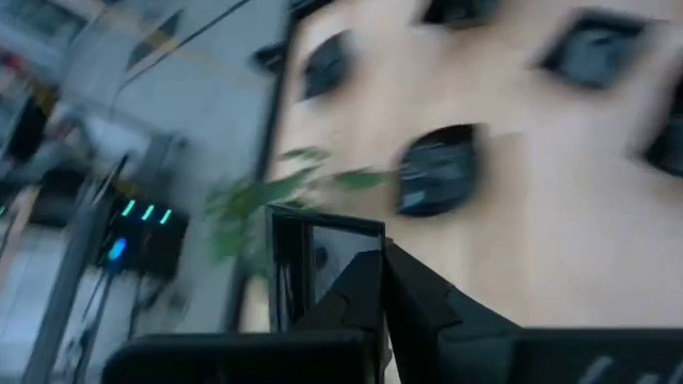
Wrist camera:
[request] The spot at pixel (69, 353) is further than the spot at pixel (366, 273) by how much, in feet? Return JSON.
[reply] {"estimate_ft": 7.3}
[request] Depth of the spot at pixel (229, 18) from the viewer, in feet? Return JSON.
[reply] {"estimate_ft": 9.6}
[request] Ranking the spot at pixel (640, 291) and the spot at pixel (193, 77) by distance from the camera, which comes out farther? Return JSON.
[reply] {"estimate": "spot at pixel (193, 77)"}
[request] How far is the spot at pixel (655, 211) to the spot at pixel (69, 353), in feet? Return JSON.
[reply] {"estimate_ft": 10.2}
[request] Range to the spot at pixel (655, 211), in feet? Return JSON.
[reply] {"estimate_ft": 0.8}
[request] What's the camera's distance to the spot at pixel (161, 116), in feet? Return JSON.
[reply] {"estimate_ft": 10.1}
